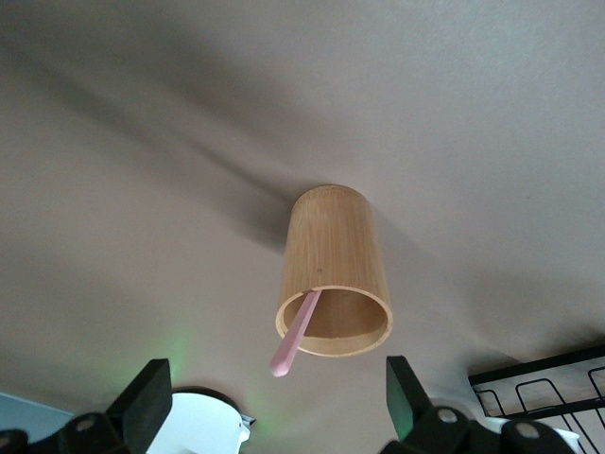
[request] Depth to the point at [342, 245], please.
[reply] About 26.6 centimeters from the camera.
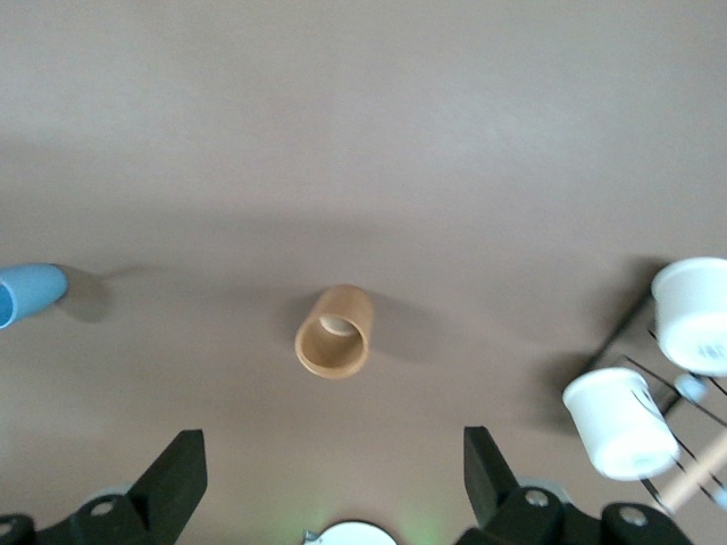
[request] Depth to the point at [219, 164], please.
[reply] About 58.6 centimeters from the camera.
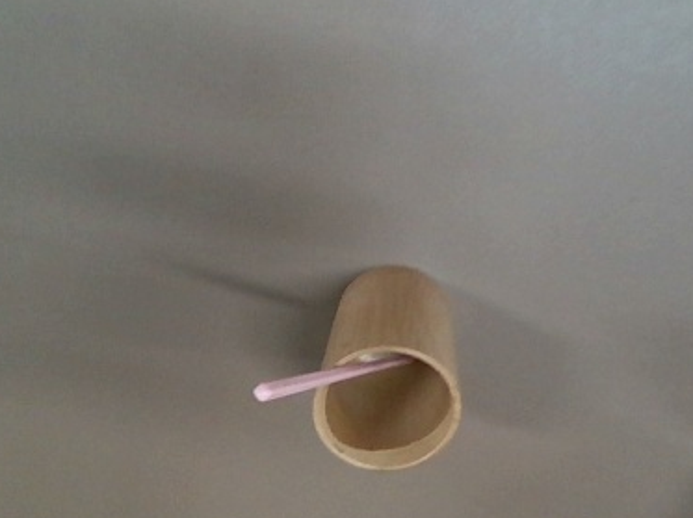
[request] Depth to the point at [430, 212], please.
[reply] About 47.9 centimeters from the camera.
